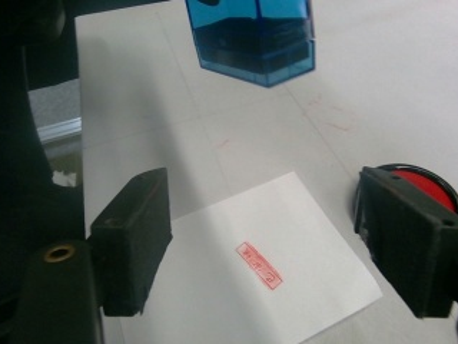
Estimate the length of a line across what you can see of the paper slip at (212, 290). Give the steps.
Real span ≈ 14.8 cm
Opposite edges: (123, 327), (342, 238)
Apparent span = √((342 - 123)² + (327 - 238)²) = 236 px
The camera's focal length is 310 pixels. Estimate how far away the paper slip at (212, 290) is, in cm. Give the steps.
Distance = focal length · real span / apparent span = 310 · 14.8 / 236 = 19.4 cm
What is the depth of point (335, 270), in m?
0.196
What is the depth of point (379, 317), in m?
0.178
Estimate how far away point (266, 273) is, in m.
0.197
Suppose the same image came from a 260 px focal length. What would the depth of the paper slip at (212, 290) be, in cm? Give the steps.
Distance = focal length · real span / apparent span = 260 · 14.8 / 236 = 16.3 cm
